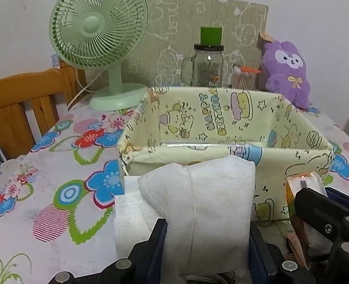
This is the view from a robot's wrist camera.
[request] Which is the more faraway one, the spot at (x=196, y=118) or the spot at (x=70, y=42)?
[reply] the spot at (x=70, y=42)
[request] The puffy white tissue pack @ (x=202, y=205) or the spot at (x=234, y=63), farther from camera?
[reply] the spot at (x=234, y=63)
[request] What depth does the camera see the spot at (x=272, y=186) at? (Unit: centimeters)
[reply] 16.8 centimetres
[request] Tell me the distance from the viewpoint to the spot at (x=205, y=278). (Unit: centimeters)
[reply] 11.7 centimetres
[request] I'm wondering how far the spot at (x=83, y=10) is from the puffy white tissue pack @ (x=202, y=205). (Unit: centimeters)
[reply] 42.4 centimetres
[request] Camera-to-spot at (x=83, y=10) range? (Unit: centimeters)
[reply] 32.7 centimetres
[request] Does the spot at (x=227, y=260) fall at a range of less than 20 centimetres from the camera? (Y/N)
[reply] Y
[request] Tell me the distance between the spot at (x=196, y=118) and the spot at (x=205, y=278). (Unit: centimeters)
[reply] 21.7 centimetres
